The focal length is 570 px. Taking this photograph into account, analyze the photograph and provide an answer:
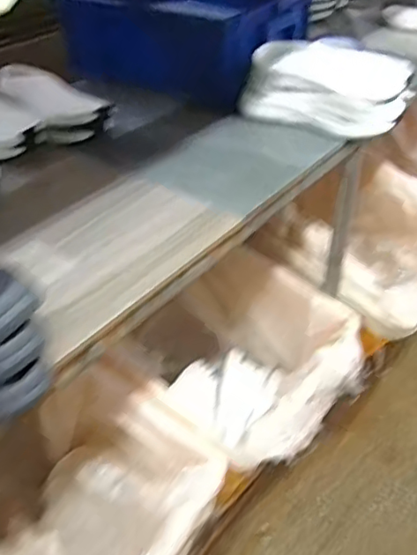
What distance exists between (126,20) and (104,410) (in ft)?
2.46

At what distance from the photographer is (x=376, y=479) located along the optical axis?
5.051 feet

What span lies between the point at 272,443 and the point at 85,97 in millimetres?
786

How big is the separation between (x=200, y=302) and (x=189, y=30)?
759 mm

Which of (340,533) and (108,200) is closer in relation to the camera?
(108,200)

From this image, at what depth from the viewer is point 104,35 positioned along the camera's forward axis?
1.12 m

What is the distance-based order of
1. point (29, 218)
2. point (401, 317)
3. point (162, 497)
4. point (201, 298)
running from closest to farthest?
point (29, 218), point (162, 497), point (401, 317), point (201, 298)

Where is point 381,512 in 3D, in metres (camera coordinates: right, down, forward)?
(0.448, 0.609, 1.470)

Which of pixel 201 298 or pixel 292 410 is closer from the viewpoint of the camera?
pixel 292 410

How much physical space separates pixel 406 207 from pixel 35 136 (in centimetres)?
106.0

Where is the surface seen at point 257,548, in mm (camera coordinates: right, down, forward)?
(122, 668, 1393)

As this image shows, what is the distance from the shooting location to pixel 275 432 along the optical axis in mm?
1078

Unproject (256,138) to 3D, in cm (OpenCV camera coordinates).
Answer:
(8.7, -25.4, 104.8)

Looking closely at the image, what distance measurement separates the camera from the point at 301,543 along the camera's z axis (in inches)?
55.60

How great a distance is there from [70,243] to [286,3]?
27.57 inches

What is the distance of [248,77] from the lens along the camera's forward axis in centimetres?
108.1

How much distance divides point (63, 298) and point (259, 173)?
430mm

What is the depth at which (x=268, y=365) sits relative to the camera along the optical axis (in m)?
1.51

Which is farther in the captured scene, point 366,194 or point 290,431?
point 366,194

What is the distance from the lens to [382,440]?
163.6cm

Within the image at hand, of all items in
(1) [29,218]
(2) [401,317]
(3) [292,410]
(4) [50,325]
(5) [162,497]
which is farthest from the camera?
(2) [401,317]

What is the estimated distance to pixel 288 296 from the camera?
1378 millimetres

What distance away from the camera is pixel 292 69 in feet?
3.35
